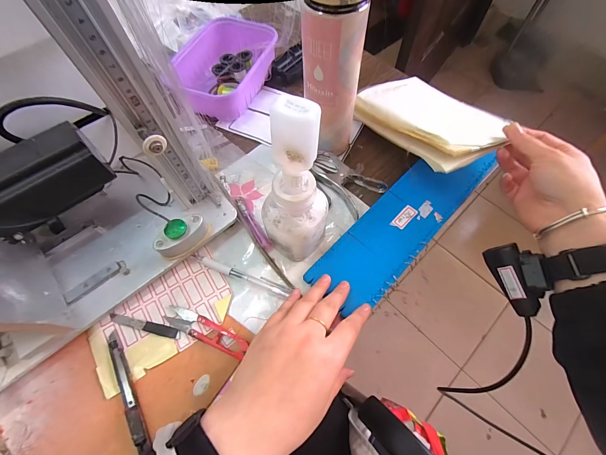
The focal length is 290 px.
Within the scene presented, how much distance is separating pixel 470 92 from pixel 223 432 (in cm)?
172.2

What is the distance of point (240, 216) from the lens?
0.361m

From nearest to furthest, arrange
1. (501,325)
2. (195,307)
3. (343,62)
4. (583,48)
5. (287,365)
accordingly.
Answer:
1. (287,365)
2. (343,62)
3. (195,307)
4. (501,325)
5. (583,48)

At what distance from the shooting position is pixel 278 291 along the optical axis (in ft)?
1.072

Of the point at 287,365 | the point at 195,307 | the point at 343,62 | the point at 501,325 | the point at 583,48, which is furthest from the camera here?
the point at 583,48

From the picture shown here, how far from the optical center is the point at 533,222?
28.9 cm

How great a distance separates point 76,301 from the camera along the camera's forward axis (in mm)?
316

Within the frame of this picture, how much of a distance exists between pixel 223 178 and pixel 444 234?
92.6cm

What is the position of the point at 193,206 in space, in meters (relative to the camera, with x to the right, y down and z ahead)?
(-0.137, -0.027, 0.368)

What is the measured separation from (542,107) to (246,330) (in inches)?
66.08

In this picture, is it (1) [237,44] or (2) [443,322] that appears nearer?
(1) [237,44]

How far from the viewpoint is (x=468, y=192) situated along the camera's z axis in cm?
36.7

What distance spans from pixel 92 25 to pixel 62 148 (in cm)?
14.7

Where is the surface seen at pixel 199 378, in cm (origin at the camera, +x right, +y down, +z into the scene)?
(-10.3, 15.3, 29.7)

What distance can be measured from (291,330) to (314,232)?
97 millimetres

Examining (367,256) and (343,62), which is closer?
(343,62)

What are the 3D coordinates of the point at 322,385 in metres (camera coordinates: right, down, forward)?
(0.016, 0.125, 0.230)

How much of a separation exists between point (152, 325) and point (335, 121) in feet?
1.026

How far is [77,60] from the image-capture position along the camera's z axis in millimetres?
193

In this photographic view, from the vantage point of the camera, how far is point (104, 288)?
32.5 cm

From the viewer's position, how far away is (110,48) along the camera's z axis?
0.655 ft

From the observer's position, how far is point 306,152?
8.27 inches
